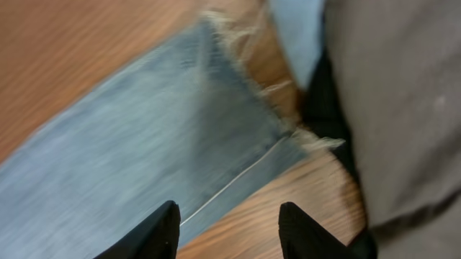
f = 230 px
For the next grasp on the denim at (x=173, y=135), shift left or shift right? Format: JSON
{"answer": "left"}
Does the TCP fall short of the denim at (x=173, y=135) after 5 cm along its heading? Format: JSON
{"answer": true}
